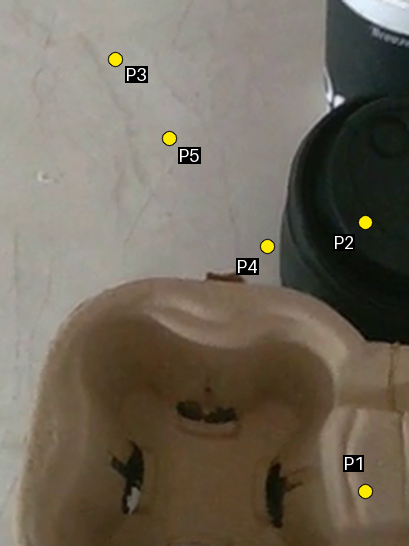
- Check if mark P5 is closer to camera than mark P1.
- No
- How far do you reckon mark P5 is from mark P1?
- 21.4 centimetres
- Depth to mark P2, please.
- 28.3 centimetres
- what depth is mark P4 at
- 37.1 centimetres
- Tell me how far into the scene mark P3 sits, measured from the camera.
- 42.5 centimetres
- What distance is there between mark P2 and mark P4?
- 9.2 centimetres
